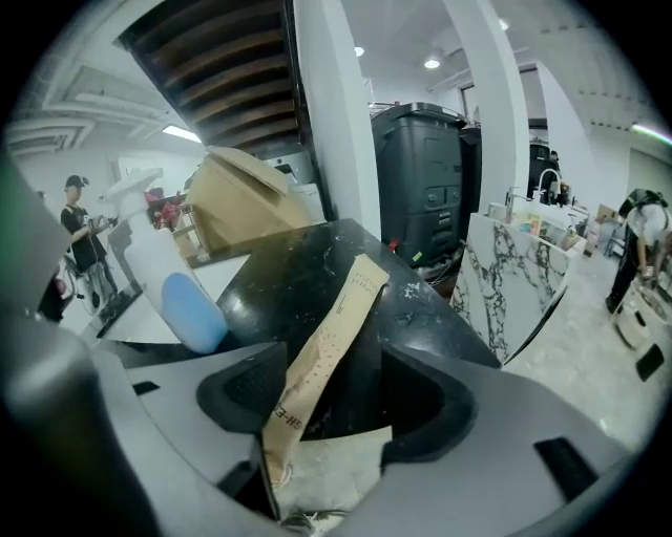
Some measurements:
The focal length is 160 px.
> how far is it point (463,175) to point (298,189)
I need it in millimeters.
1131 millimetres
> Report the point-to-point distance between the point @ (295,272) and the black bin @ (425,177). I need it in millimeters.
870 millimetres
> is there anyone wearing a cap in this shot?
Yes, the person standing on the left has a dark cap on.
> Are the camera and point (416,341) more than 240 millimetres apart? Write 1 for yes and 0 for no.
0
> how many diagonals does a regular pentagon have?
A pentagon has five diagonals.
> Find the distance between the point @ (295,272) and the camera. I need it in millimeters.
263 millimetres
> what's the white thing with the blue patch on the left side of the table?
It's a spray bottle.
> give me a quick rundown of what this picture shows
A fisheye view past gray gripper jaws at a narrow tan paper packet by a shiny black tabletop, in a white-walled room with a cardboard box, big dark bins, a marble-patterned sink unit and people working on both sides.
